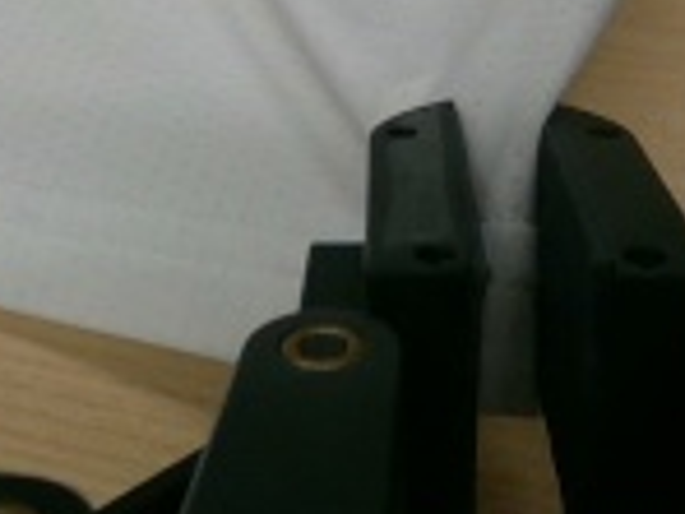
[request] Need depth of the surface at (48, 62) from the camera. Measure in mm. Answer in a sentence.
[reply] The range from the camera to the surface at (48, 62) is 147 millimeters.
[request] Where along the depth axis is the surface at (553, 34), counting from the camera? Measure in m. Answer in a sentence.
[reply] The camera sees the surface at (553, 34) at a depth of 0.115 meters.
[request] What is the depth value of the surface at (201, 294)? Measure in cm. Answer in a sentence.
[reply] The surface at (201, 294) sits 12.2 centimeters from the camera.
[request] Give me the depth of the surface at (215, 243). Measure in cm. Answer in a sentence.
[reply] From where the picture was taken, the surface at (215, 243) is about 12.7 centimeters away.
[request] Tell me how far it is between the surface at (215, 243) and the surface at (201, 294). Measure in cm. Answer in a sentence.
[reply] A straight line from the surface at (215, 243) to the surface at (201, 294) would be 0.8 centimeters long.
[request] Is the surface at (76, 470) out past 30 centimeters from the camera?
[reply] no
